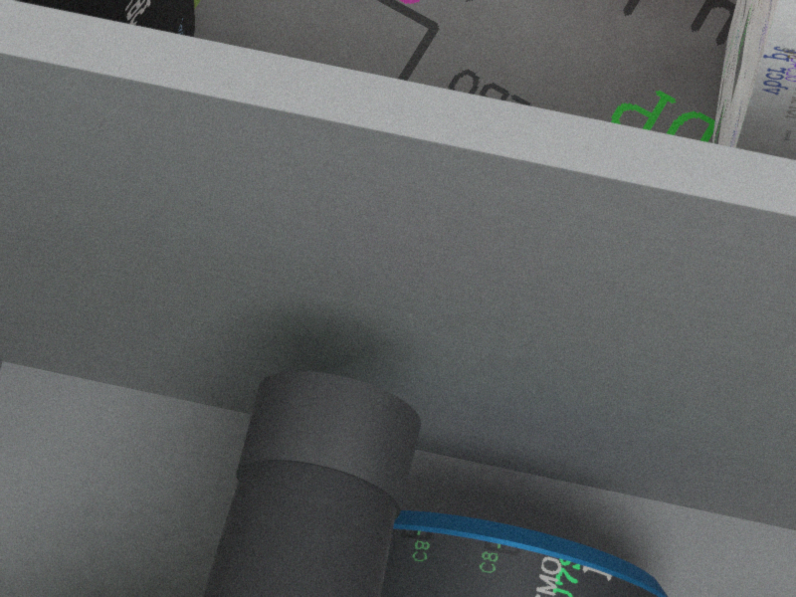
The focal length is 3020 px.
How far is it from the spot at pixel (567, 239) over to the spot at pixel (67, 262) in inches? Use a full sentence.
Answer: Between the spot at pixel (567, 239) and the spot at pixel (67, 262), the distance is 5.0 in.
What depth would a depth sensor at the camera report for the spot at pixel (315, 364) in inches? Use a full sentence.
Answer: The spot at pixel (315, 364) lies at roughly 24.6 in from the camera.
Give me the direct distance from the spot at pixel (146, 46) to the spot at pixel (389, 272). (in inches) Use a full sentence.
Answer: The actual distance between the spot at pixel (146, 46) and the spot at pixel (389, 272) is close to 3.4 in.
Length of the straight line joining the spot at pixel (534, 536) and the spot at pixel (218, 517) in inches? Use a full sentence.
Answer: The spot at pixel (534, 536) and the spot at pixel (218, 517) are 3.9 in apart.
